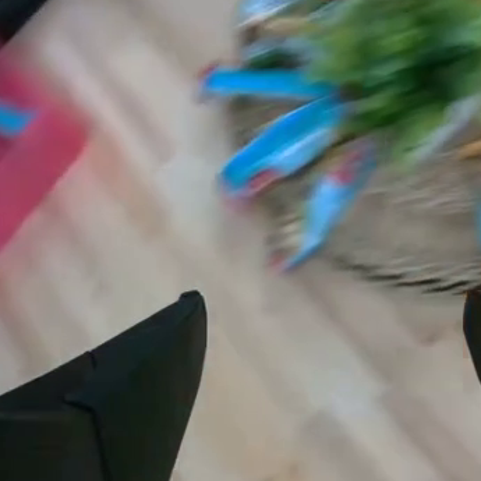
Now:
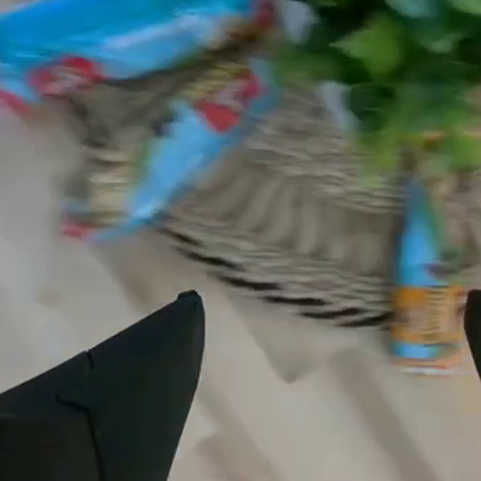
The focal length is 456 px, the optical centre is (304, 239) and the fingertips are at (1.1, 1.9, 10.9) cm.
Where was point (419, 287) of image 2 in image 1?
out of view
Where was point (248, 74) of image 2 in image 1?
[354, 149]
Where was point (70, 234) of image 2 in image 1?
[270, 265]
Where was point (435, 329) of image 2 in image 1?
out of view
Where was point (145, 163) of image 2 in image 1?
[308, 215]
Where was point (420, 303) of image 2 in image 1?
out of view
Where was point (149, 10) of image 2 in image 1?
[295, 135]
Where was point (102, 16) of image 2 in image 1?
[273, 145]
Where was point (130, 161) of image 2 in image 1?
[300, 216]
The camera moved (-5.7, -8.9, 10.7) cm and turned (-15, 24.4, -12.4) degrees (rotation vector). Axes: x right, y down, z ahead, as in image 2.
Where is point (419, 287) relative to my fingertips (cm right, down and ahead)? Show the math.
Match in image 1: out of view, so can't triangulate
Depth by eye ~ 23.5 cm
Right of the camera = (x - centre x) * depth / focal length = (419 - 304) * 23.5 / 456 = 5.9 cm
Down from the camera = (y - centre y) * depth / focal length = (287 - 239) * 23.5 / 456 = 2.5 cm
From the fingertips = (right, down, depth) - fingertips = (5.9, 2.5, 23.5) - (1.1, 1.9, 10.9) = (4.8, 0.6, 12.6) cm
Would the fingertips close on that exact spot? no
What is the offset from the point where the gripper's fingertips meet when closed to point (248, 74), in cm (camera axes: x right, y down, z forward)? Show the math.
Match in image 1: (354, 149)
Lens distortion: small
With the camera's turn undone = (354, 149) rotated by (15, -24.4, 12.4) degrees = (186, 0)
Disparity in y = 0 - 74 = -74 px
Pixels from centre = 0 - 239 = -239 px
Depth = (focal length * move down - pixels from centre * move ahead) / disparity = (456 * (-8.9) - (-239) * 10.7) / (-74) = (-4058.4 - (-2557.3)) / (-74) = -1501.1 / (-74) = 20.3 cm
Right of the camera = (x - centre x) * depth / focal length = (248 - 304) * 20.3 / 456 = -2.5 cm
Down from the camera = (y - centre y) * depth / focal length = (74 - 239) * 20.3 / 456 = -7.3 cm
From the fingertips = (right, down, depth) - fingertips = (-2.5, -7.3, 20.3) - (1.1, 1.9, 10.9) = (-3.6, -9.2, 9.4) cm
Would the fingertips close on that exact spot? no
